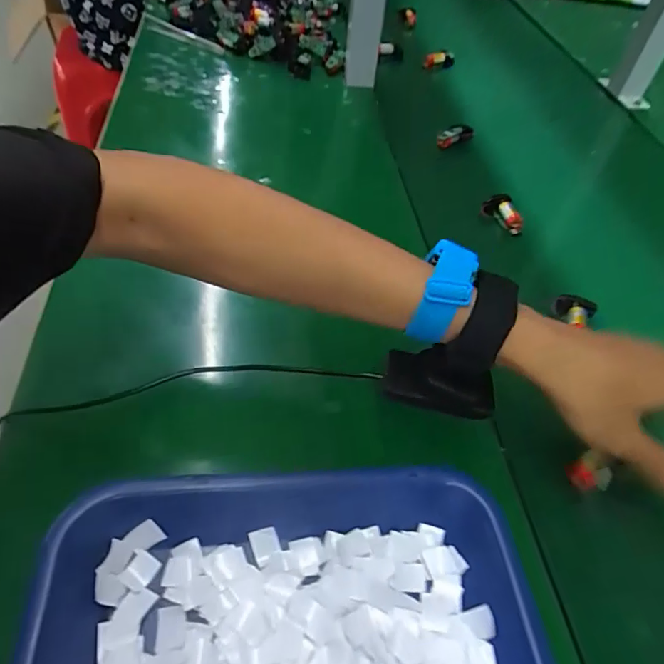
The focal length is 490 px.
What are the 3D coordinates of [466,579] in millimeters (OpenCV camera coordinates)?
(79, 145, 284)

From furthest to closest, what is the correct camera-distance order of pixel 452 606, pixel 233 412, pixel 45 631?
pixel 233 412
pixel 452 606
pixel 45 631

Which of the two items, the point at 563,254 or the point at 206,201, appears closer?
the point at 206,201

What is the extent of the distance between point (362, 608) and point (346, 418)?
0.871 ft

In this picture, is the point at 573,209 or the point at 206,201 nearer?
the point at 206,201

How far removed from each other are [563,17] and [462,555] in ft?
4.238

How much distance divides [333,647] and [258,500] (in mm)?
85

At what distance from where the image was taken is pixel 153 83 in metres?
0.632

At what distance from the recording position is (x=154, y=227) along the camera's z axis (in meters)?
0.254

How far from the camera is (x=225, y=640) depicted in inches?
9.91

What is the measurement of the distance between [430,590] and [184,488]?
0.154m

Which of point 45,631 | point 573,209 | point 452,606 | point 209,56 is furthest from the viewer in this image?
point 573,209

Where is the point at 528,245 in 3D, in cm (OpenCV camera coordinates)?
(39.9, -17.6, 98.5)

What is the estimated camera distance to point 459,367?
0.930ft

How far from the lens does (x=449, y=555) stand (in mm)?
292

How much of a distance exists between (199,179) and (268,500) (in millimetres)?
188

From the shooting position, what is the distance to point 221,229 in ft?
0.857

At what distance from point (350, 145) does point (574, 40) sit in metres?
0.808

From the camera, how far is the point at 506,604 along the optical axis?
0.268m

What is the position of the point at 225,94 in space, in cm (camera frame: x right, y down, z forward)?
(-14.5, -32.3, 65.9)

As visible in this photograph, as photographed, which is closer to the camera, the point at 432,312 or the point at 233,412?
the point at 432,312

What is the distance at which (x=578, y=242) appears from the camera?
0.953m

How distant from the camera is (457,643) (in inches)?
10.30
